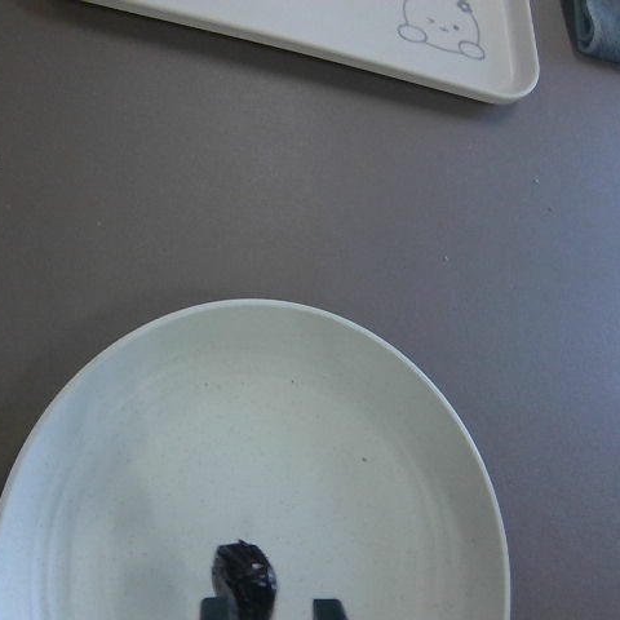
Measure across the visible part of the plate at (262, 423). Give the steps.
Real size ≈ 18.6 cm
Edges: (17, 459), (481, 459)
Size in the image = 481 − 17 = 464 px
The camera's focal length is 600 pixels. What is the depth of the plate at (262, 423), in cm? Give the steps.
Distance = focal length × real size / size in the image = 600 × 18.6 / 464 = 24.1 cm
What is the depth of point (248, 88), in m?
0.31
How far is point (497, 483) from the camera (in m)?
0.28
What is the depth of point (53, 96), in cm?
27.9
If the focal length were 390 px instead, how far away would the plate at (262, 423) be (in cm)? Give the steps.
Distance = focal length × real size / size in the image = 390 × 18.6 / 464 = 15.6 cm
